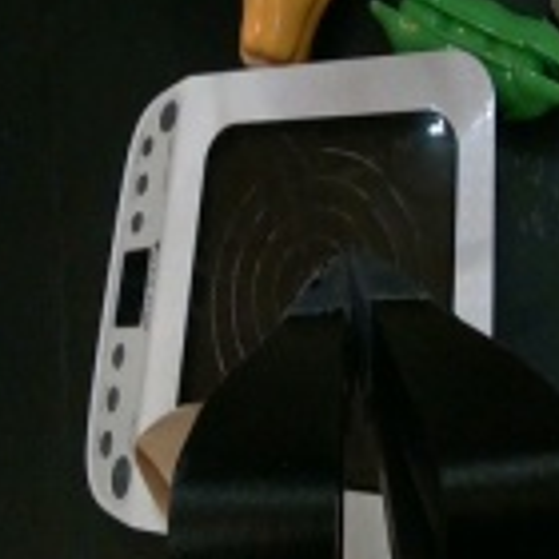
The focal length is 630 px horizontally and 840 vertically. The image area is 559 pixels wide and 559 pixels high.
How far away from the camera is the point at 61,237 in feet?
1.225

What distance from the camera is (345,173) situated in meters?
0.282

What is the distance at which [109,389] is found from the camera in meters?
0.311

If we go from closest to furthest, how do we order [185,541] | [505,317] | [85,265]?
[185,541] → [505,317] → [85,265]

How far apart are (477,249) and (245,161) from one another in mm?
115

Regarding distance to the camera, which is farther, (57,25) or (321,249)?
(57,25)

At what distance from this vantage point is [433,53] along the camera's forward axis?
27.3 centimetres

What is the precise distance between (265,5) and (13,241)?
192 millimetres

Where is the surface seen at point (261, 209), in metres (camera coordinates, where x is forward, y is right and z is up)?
(0.296, -0.008, 0.025)

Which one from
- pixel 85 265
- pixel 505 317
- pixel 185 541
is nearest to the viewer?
pixel 185 541

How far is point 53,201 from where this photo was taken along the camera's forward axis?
381 millimetres

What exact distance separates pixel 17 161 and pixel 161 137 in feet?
0.417

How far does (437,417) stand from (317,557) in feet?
0.053

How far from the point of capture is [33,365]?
0.362 meters

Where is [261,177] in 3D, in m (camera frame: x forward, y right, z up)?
(0.299, -0.008, 0.037)

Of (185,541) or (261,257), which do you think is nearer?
(185,541)

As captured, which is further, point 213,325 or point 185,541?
point 213,325

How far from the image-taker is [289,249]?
28.7 cm

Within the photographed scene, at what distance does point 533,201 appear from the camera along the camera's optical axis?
272mm

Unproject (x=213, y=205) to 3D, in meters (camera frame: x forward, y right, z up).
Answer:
(0.306, -0.031, 0.027)

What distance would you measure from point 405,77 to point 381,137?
0.023 metres

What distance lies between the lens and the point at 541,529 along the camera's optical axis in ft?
0.189

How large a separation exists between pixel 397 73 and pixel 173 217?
0.119 metres
